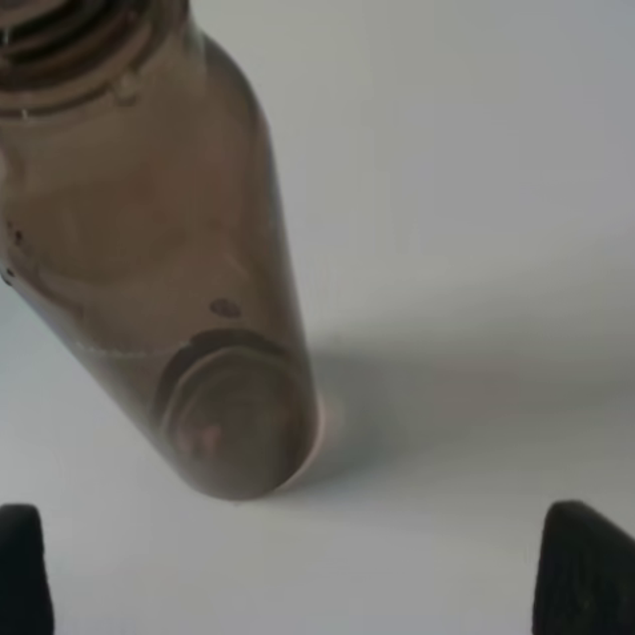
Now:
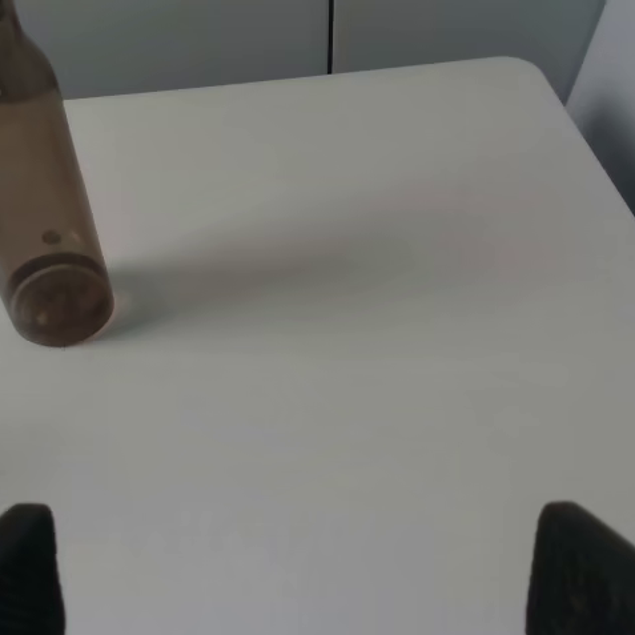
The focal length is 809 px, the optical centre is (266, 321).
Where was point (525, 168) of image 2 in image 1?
out of view
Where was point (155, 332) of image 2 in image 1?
[386, 488]
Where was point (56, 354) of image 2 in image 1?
[231, 514]
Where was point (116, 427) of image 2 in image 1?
out of view
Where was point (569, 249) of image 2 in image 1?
out of view
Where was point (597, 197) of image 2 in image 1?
out of view
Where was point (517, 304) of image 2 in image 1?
out of view
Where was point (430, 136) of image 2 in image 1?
out of view
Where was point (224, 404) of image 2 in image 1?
out of view
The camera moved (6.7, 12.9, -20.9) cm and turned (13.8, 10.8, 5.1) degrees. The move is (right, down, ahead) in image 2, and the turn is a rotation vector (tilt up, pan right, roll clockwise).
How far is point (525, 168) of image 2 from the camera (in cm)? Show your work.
In image 1: out of view, so can't triangulate
Depth by eye ≈ 59.6 cm
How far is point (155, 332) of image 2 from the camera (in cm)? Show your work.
In image 1: (386, 488)
Lens distortion: small
With the camera's turn undone = (386, 488) rotated by (-13.8, -10.8, -5.1) degrees = (260, 697)
Parallax in y = 697 - 332 = 365 px
Pixels from centre = 697 - 321 = 376 px
Depth = (focal length · move down - pixels from centre · move ahead) / parallax = (809 · 12.9 - 376 · (-20.9)) / 365 = (10436.1 - (-7858.4)) / 365 = 18294.5 / 365 = 50.1 cm
